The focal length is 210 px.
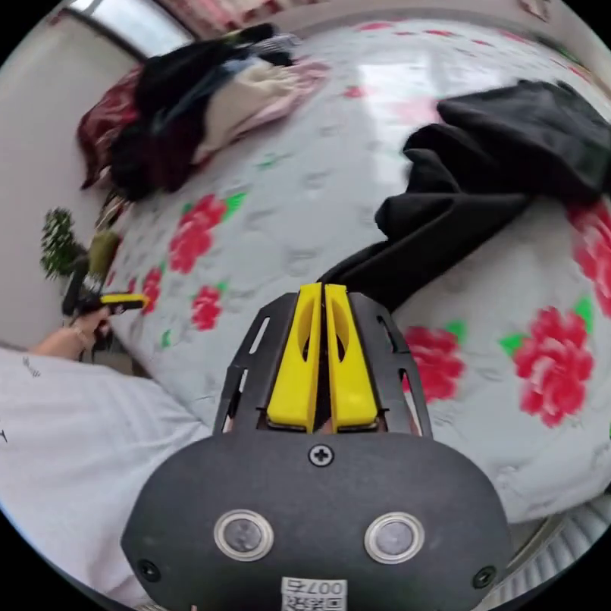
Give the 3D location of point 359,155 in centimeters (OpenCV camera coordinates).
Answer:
(9.7, -27.0, 31.7)

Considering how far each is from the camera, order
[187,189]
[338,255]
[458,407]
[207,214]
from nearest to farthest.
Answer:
1. [458,407]
2. [338,255]
3. [207,214]
4. [187,189]

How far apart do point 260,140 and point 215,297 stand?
438 millimetres

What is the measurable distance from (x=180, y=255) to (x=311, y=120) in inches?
18.57

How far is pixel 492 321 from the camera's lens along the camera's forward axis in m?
0.195

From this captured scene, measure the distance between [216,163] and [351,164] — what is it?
1.510ft

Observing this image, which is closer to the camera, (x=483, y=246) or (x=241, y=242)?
(x=483, y=246)

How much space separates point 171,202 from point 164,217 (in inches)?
2.42

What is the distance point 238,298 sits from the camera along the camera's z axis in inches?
14.16

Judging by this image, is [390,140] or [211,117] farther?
[211,117]

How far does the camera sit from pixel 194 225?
489mm

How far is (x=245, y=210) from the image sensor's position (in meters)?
0.407

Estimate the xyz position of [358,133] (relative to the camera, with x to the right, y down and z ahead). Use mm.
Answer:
(103, -340, 330)

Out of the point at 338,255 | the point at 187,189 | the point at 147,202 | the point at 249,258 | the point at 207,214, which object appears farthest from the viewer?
the point at 147,202

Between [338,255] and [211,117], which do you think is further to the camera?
[211,117]

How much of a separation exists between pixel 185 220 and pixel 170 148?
0.308m

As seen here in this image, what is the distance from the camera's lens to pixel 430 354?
0.222 metres

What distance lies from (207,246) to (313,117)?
0.408 m

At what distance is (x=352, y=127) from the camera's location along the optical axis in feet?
1.115

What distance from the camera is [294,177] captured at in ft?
1.211

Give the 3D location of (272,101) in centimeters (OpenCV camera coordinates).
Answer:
(-10.0, -56.4, 41.9)

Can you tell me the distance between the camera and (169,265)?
503 mm

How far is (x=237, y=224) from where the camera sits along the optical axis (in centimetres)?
40.6
